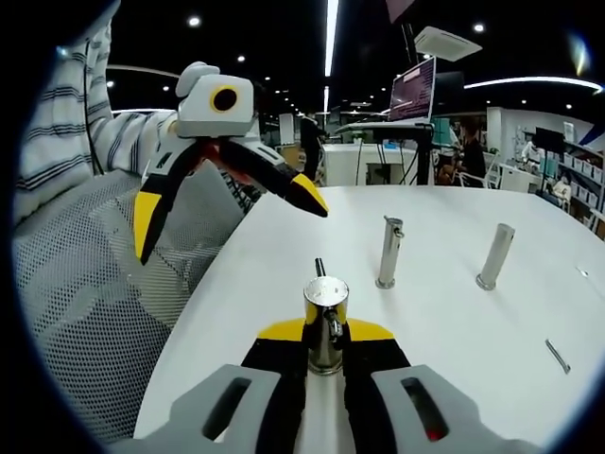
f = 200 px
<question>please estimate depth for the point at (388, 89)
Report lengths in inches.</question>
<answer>162.7 in</answer>
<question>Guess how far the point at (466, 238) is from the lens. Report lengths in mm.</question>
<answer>231 mm</answer>
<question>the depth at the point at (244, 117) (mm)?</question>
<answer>167 mm</answer>
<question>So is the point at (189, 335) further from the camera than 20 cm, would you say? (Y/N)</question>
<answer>N</answer>
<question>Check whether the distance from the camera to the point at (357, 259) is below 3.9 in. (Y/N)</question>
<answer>N</answer>
